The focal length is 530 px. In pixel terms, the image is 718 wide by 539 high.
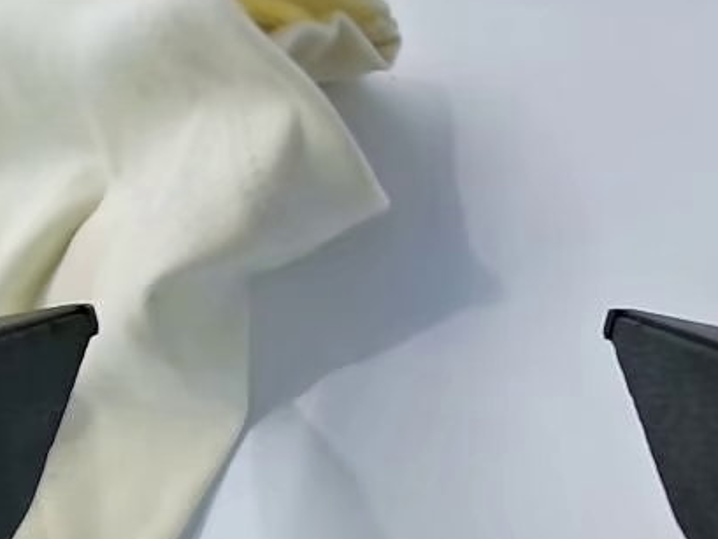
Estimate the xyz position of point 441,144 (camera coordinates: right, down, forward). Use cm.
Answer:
(2.3, -3.5, 15.1)

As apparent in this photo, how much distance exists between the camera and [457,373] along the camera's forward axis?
0.140 meters

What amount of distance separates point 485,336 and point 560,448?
33 millimetres

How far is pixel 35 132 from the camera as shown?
0.462 feet

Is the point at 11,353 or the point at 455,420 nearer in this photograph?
the point at 11,353

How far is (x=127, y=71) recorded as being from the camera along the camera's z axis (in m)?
0.109

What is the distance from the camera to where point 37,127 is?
0.458ft

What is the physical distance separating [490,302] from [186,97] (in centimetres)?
8.8

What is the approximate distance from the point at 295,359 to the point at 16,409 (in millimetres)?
79

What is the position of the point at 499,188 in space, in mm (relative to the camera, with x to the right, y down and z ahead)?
(38, -22, 145)

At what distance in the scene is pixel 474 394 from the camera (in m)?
0.137

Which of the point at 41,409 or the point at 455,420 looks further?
the point at 455,420

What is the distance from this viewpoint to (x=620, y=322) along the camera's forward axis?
3.76 inches

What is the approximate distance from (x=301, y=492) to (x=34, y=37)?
5.24 inches

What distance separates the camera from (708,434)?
0.235 feet

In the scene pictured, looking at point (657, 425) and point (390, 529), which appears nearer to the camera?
point (657, 425)

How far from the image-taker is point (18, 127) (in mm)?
142

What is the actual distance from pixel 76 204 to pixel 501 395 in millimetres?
121

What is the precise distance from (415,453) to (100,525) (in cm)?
7.8

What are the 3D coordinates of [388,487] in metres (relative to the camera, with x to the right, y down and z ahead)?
(0.008, 0.057, 0.137)

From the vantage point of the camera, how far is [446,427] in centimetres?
13.7
